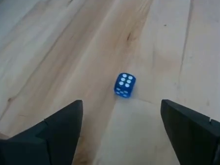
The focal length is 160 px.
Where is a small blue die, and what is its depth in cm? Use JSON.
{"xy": [124, 84], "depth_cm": 11.8}
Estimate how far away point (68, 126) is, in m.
0.077
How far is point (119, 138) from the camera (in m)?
0.109
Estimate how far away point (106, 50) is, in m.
0.151
